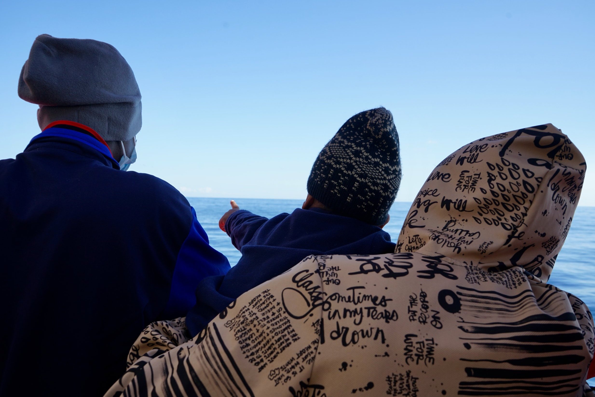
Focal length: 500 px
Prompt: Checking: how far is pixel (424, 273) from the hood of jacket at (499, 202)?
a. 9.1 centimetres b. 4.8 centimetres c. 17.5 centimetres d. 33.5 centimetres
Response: c.

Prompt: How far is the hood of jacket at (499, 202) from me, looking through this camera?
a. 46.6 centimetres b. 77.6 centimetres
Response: b.

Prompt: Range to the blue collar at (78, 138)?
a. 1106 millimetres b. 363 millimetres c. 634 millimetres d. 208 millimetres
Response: a.

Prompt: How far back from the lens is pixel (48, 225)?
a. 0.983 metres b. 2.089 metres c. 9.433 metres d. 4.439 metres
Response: a.

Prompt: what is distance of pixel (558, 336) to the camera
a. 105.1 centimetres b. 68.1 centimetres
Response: b.

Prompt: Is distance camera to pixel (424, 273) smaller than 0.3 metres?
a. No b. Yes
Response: a.

